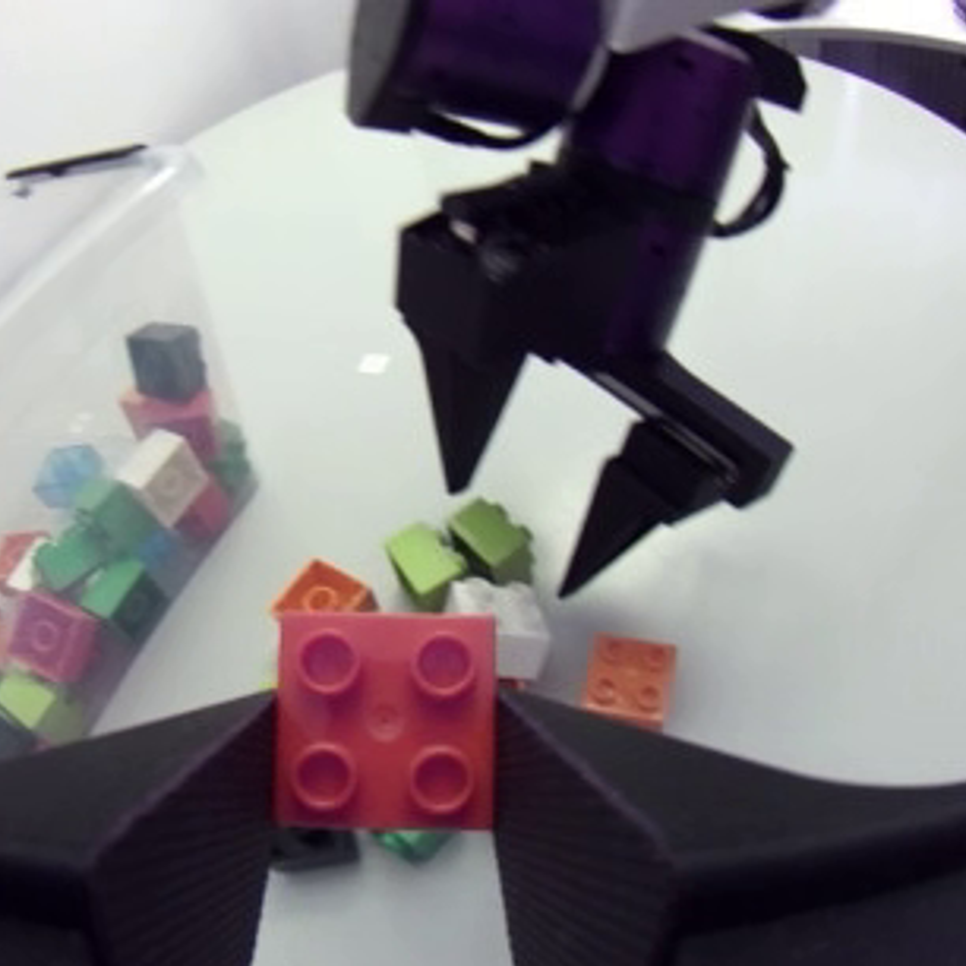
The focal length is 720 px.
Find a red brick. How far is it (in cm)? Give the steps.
Pixel: (386, 711)
Endpoints: (378, 832), (390, 614)
Size in the image = sqrt((390 - 378)^2 + (832 - 614)^2) = 218 px
Physical size ≈ 3.3 cm
Depth = focal length * physical size / size in the image = 720 * 3.3 / 218 = 10.9 cm
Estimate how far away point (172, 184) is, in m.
0.237
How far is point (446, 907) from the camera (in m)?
0.226
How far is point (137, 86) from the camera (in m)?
0.733
